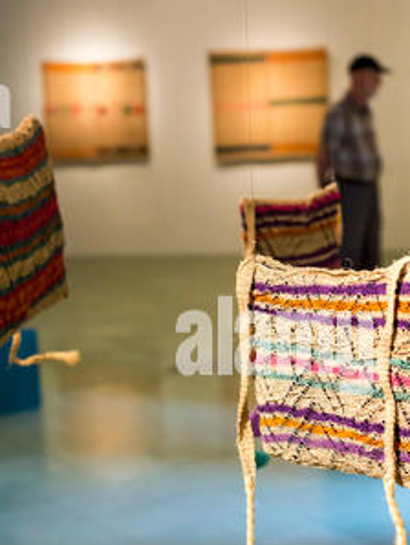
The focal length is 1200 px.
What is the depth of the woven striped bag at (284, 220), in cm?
266.4
